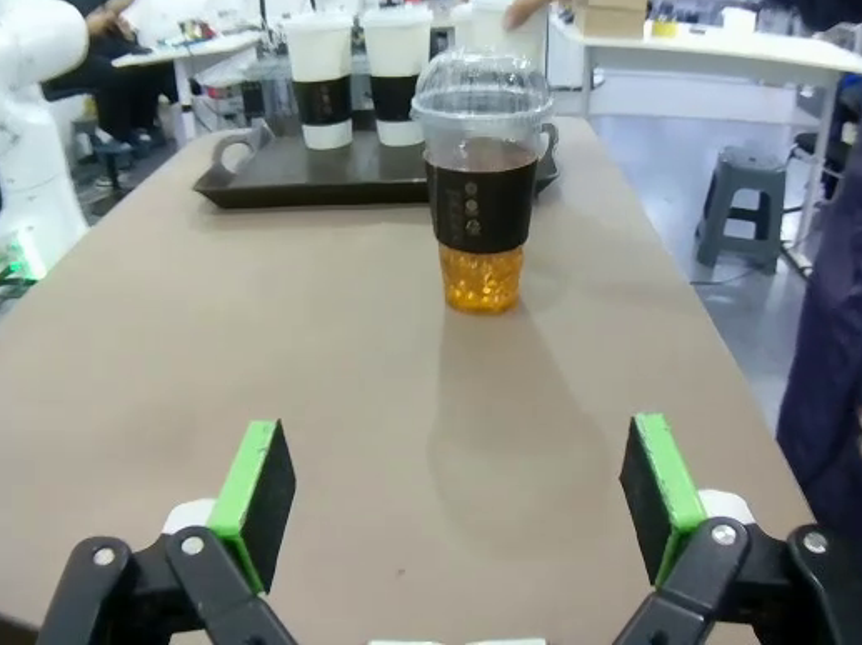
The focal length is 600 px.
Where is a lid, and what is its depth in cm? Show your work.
Position in the image: (467, 85)
Edges: (417, 86), (547, 86)
Apparent span = 547 - 417 = 130 px
Actual span ≈ 8.0 cm
Distance = focal length * actual span / apparent span = 600 * 8.0 / 130 = 36.9 cm
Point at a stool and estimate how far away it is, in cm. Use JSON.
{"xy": [744, 169], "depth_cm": 206.5}
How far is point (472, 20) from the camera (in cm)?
59.3
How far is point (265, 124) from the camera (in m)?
0.807
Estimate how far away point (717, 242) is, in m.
2.170
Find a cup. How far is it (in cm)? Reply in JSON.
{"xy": [319, 37], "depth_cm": 67.4}
